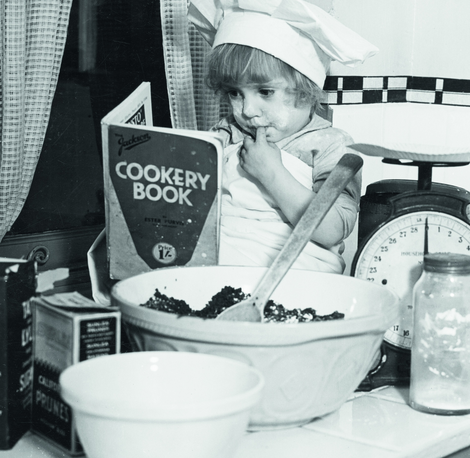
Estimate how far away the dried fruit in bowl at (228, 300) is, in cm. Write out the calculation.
Edge pixels: (141, 304), (344, 317)
Physical size across the line of sight ≈ 22.7 cm
Size in the image = √((344 - 141)² + (317 - 304)²) = 203 px
Focal length ≈ 1540 px
Depth = focal length · physical size / size in the image = 1540 · 22.7 / 203 = 172.2 cm
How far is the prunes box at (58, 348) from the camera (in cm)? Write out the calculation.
Edge pixels: (77, 291), (75, 455)
Physical size across the line of sight ≈ 17.2 cm
Size in the image = √((77 - 75)² + (455 - 291)²) = 164 px
Depth = focal length · physical size / size in the image = 1540 · 17.2 / 164 = 161.5 cm
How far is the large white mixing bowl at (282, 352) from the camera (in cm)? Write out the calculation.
Edge pixels: (111, 295), (398, 311)
Physical size across the line of sight ≈ 30.2 cm
Size in the image = √((398 - 111)² + (311 - 295)²) = 287 px
Depth = focal length · physical size / size in the image = 1540 · 30.2 / 287 = 162.0 cm
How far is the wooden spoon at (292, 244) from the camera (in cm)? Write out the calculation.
Edge pixels: (363, 161), (237, 321)
Physical size across the line of sight ≈ 22.7 cm
Size in the image = √((363 - 237)² + (321 - 161)²) = 204 px
Depth = focal length · physical size / size in the image = 1540 · 22.7 / 204 = 171.4 cm
